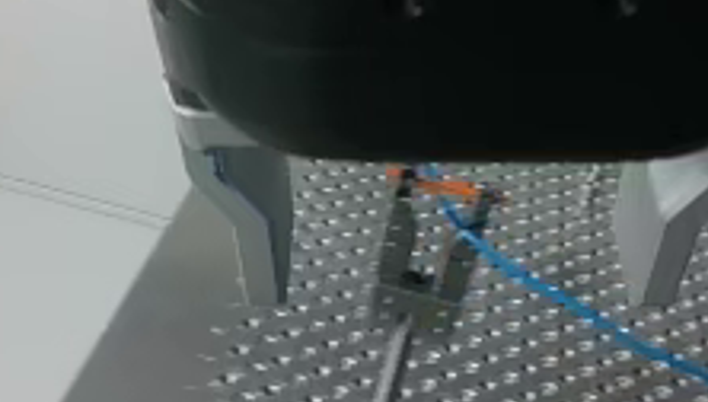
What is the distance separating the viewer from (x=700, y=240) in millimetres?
615

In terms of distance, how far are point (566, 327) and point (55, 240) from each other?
3.893 ft

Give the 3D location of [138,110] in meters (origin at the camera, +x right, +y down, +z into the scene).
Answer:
(-0.326, -0.137, 1.486)

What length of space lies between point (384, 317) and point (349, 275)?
19.0cm

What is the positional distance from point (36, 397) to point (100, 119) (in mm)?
439

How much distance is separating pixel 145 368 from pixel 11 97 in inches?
46.66

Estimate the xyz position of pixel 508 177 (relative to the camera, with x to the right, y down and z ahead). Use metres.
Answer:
(0.102, -0.016, 0.635)

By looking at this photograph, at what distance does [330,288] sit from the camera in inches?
19.98

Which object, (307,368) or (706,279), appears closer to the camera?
(307,368)

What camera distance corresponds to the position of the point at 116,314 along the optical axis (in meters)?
0.46

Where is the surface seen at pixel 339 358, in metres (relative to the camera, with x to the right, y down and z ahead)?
(-0.007, 0.076, 0.466)

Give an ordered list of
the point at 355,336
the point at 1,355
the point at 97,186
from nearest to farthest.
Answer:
the point at 355,336 → the point at 1,355 → the point at 97,186

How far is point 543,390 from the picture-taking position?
18.86 inches

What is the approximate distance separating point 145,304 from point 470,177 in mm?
243

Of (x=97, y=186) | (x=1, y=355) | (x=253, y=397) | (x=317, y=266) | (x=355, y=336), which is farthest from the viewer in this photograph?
(x=97, y=186)

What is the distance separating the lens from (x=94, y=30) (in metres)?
1.42

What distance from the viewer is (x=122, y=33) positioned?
141.6 cm

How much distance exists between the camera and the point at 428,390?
46.0 cm

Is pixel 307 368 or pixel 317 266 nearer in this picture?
pixel 307 368

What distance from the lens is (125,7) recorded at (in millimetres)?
1390

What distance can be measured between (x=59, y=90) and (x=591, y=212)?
1075mm

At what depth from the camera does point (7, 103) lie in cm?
152.6
